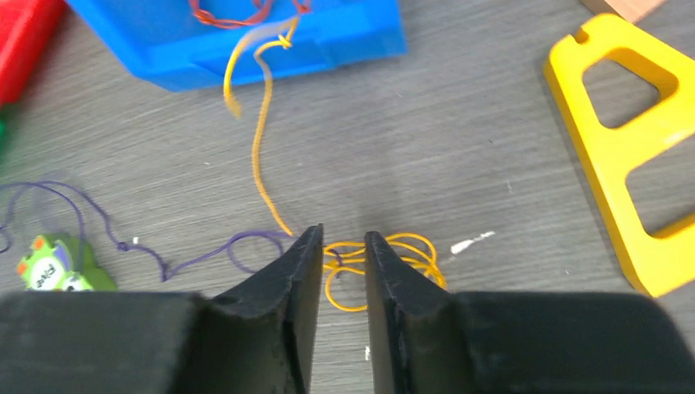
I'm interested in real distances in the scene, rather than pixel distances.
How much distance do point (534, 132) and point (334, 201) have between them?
0.120m

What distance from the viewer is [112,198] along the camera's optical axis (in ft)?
0.880

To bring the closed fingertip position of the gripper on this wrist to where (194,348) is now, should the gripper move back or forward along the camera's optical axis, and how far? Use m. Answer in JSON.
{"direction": "back", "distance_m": 0.112}

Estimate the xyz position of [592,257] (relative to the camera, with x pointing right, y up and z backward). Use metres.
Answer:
(0.125, -0.030, -0.181)

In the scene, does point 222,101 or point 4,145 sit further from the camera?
point 4,145

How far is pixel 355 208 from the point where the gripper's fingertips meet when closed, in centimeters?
6.8

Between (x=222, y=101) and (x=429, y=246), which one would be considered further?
(x=222, y=101)

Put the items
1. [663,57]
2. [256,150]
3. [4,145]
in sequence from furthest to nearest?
1. [4,145]
2. [256,150]
3. [663,57]

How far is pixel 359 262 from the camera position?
214 mm

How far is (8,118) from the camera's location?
303 mm

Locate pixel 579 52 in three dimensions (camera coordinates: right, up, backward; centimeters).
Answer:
(11.4, 7.2, -17.4)

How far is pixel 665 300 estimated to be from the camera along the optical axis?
0.172m

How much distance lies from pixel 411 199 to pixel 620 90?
0.395 ft

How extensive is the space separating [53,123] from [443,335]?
36.2 centimetres

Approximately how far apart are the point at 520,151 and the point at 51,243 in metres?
0.328

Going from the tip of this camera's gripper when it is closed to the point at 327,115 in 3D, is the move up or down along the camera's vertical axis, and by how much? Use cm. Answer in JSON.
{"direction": "up", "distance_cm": 6.9}

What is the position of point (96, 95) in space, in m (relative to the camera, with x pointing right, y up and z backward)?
(-0.201, 0.081, -0.278)

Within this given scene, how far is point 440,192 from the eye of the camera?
203 mm

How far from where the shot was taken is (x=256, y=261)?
0.764 feet

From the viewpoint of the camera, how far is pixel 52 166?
0.942 ft

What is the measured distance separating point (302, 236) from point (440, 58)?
5.51 inches

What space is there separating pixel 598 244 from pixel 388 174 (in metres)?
0.116

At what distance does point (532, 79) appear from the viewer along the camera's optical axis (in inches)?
7.60

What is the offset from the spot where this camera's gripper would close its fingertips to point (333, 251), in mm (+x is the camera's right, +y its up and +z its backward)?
(-7, -16, -69)

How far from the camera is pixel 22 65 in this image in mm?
272

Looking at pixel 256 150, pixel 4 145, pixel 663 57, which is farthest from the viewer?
pixel 4 145

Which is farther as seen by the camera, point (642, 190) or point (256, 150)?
point (256, 150)
